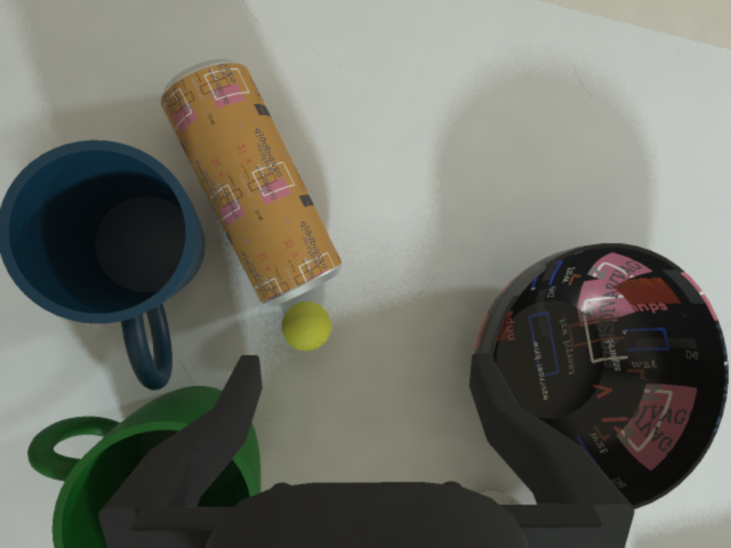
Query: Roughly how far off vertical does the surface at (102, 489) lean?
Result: 2 deg
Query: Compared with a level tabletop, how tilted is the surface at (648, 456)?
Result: 74 deg
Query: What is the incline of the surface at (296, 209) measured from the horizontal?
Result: 33 deg
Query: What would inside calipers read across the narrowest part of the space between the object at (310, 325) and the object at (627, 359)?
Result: 0.088 meters
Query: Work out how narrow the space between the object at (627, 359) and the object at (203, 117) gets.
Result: 0.090 meters
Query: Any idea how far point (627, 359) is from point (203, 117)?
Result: 0.316 meters
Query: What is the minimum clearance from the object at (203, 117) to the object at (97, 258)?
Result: 0.010 meters
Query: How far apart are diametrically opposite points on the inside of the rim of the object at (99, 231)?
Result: 0.072 meters
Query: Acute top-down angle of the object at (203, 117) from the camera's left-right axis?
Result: 64 deg
